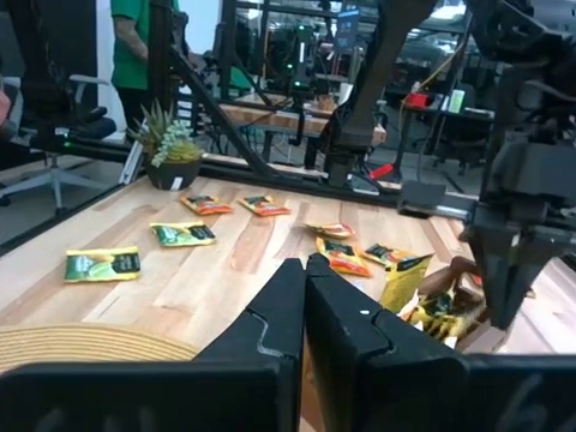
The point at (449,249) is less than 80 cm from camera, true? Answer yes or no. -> yes
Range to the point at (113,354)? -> approx. 31.1 cm
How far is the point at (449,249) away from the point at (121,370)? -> approx. 63.7 cm
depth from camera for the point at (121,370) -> approx. 3.3 cm
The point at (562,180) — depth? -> approx. 25.5 cm
